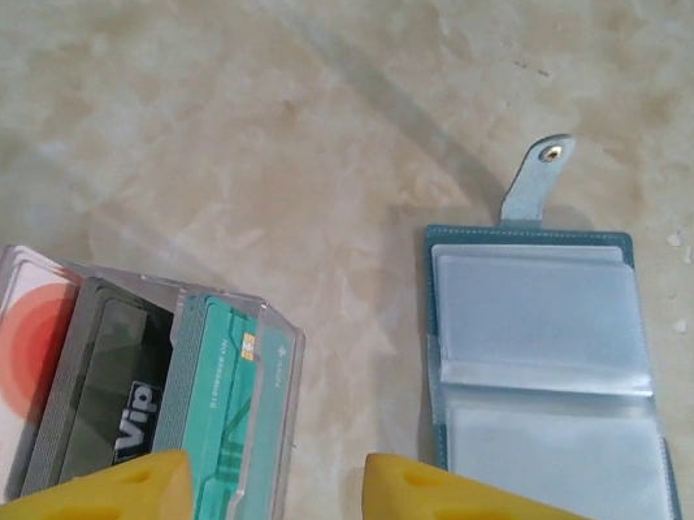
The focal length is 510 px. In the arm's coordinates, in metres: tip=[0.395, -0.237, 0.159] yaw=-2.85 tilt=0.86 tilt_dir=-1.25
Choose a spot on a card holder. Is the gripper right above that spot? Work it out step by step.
Card holder: pixel (539, 368)
Where the gripper would land: (285, 495)
Offset right in the picture ≈ 0.116 m
Offset up in the picture ≈ 0.054 m
Picture right, in the arm's axes = (cos(yaw), sin(yaw)) = (cos(-2.85), sin(-2.85)) = (-0.958, -0.287)
Picture up, in the arm's axes = (-sin(yaw), cos(yaw)) = (0.287, -0.958)
Move = offset right × picture right + offset up × picture up = 0.116 × (-0.958, -0.287) + 0.054 × (0.287, -0.958) = (-0.096, -0.085) m
Goal = tip + move = (0.395, -0.237) + (-0.096, -0.085) = (0.299, -0.322) m
Length of the move = √((-0.096)² + (-0.085)²) = 0.128 m
Lined up (within 0.02 m)? 0.128 ≥ 0.02, so no
